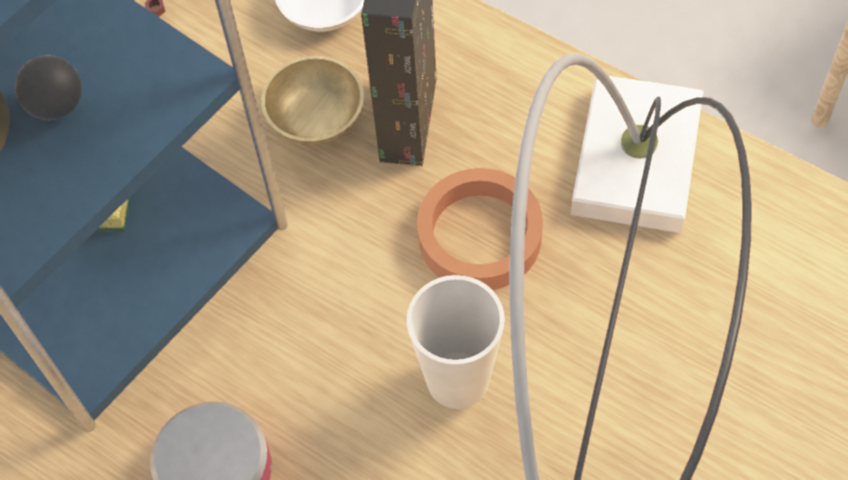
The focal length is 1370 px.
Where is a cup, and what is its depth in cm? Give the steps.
Position in the image: (456, 334)
Opposite edges: (408, 329), (496, 352)
Apparent span = √((496 - 408)² + (352 - 329)²) = 91 px
Real span ≈ 6.5 cm
Depth = focal length · real span / apparent span = 1370 · 6.5 / 91 = 97.9 cm
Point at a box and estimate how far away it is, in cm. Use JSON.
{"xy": [400, 75], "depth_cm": 103.1}
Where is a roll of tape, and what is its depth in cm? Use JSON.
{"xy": [465, 189], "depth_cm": 111.6}
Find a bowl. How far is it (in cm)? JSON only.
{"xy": [312, 99], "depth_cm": 117.5}
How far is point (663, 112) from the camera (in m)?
1.128
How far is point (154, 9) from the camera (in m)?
1.222
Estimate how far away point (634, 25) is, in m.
2.358
